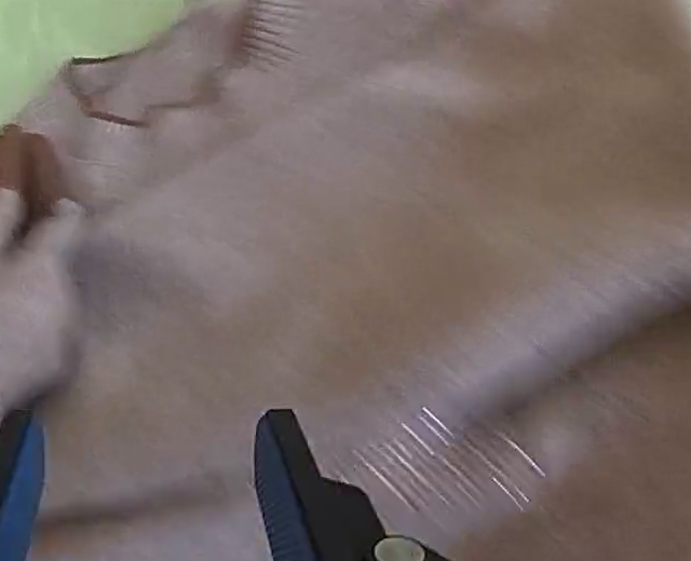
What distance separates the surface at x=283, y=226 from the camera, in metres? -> 0.241 metres or so.
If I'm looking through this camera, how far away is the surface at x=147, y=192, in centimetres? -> The surface at x=147, y=192 sits about 27.4 centimetres away.
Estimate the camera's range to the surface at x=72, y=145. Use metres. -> About 0.313 metres.
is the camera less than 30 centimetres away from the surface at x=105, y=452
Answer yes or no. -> yes
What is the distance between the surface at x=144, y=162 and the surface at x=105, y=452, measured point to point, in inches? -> Best guess: 5.5 inches.
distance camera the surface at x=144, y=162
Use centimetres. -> I'd say 29.2 centimetres.
